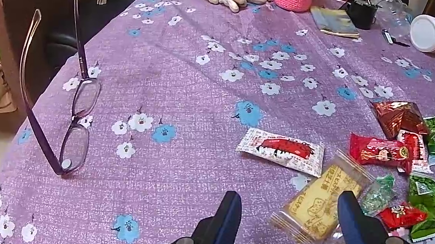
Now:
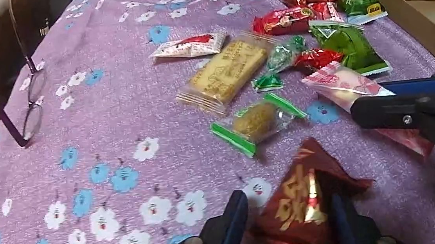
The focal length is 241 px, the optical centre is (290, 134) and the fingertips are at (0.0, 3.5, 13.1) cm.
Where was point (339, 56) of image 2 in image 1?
[422, 217]
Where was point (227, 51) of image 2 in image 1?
[326, 178]
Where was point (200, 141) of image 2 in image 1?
out of view
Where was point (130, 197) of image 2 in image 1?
out of view
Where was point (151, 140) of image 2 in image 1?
out of view
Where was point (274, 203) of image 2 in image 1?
out of view
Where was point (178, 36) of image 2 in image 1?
[271, 127]
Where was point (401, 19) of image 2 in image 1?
out of view
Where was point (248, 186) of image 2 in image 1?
out of view
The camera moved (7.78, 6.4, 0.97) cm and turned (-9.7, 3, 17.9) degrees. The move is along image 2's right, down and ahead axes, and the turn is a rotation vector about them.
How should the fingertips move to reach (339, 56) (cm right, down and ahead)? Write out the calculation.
Same point in image 1: (422, 217)
Lens distortion: too large to triangulate
Depth by eye: about 17.9 cm
Right of the camera: about 3.9 cm
Down from the camera: about -6.1 cm
Offset = (right, down, depth) - fingertips = (3.9, -6.1, 17.9) - (0.0, 3.5, 13.1) = (3.9, -9.6, 4.8) cm
Between the fingers? no
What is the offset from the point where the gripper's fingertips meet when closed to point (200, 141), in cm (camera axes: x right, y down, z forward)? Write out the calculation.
Same point in image 1: out of view, so can't triangulate
Depth by eye: about 15.3 cm
Right of the camera: about -6.0 cm
Down from the camera: about 0.5 cm
Offset = (right, down, depth) - fingertips = (-6.0, 0.5, 15.3) - (0.0, 3.5, 13.1) = (-6.0, -3.0, 2.2) cm
Between the fingers? no
